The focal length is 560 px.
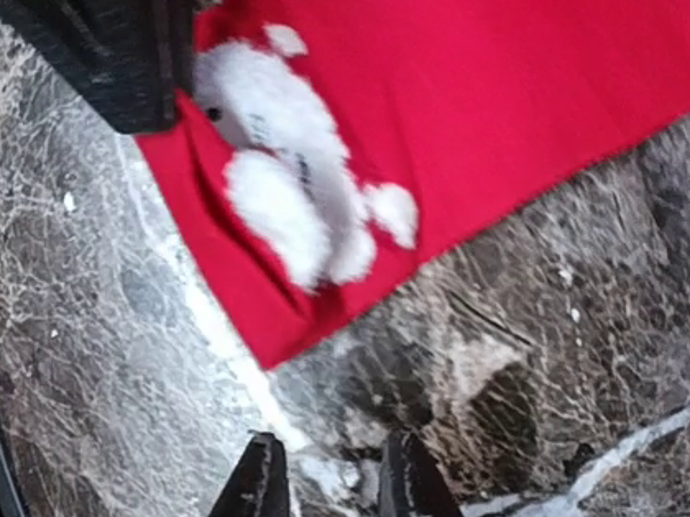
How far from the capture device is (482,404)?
11.8 cm

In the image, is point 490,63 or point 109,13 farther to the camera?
point 490,63

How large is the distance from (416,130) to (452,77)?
14mm

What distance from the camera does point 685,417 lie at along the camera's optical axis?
0.112 metres

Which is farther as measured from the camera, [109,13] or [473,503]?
[473,503]

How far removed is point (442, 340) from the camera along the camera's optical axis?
0.120m

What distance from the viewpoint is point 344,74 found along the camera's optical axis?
0.121 meters

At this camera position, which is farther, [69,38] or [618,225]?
[618,225]

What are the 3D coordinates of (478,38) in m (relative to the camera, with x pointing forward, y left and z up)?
(0.117, -0.030, 0.049)

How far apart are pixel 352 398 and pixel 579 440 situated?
0.172 ft

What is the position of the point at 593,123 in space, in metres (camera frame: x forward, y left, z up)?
(0.115, -0.055, 0.030)

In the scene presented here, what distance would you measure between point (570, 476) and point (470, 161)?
0.243 ft

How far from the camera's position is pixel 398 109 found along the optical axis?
0.390 feet

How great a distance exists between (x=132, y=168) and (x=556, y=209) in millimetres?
101

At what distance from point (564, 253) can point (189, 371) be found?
0.089 meters

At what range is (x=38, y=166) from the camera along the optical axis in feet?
0.442

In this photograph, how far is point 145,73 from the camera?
98mm

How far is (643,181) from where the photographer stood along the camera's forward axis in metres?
0.117

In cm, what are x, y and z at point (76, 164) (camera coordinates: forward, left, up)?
(13.3, 6.9, 2.4)

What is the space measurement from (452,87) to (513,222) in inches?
1.27

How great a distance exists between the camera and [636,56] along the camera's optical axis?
114 millimetres
